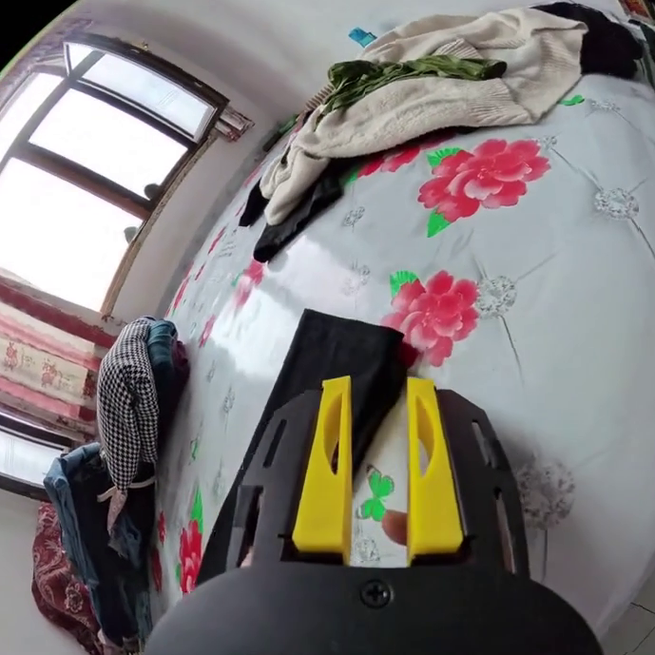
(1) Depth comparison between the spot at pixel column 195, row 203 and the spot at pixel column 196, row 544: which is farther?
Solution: The spot at pixel column 195, row 203
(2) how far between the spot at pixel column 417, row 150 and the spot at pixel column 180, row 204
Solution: 162.7cm
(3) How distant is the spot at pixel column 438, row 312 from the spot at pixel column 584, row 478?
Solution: 13.4cm
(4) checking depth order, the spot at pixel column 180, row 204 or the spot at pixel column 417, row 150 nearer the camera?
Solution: The spot at pixel column 417, row 150
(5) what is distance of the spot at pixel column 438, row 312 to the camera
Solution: 17.4cm
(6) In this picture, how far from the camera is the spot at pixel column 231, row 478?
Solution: 27.2cm
